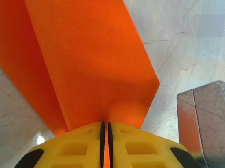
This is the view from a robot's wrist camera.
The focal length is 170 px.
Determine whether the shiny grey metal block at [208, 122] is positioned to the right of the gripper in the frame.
Yes

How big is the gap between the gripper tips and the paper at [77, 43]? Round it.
5 cm

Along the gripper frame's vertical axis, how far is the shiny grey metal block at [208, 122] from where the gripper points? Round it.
Up: 2 cm

